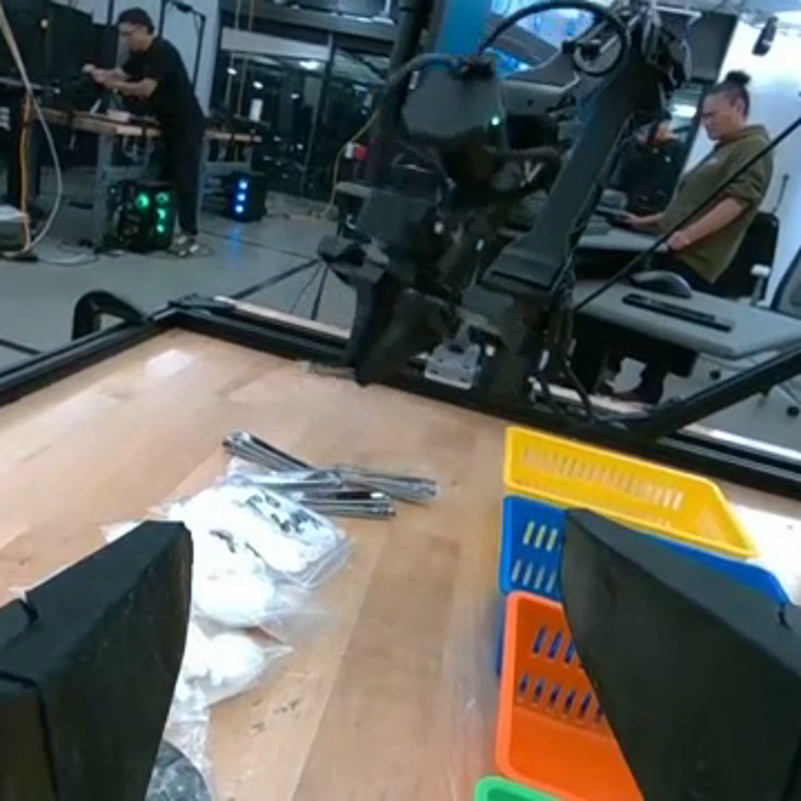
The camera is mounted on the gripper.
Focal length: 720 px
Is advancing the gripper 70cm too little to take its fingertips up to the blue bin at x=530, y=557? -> nope
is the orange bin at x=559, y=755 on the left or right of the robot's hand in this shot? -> right
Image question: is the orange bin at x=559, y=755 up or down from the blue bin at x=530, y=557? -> down
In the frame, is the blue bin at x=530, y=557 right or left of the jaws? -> right
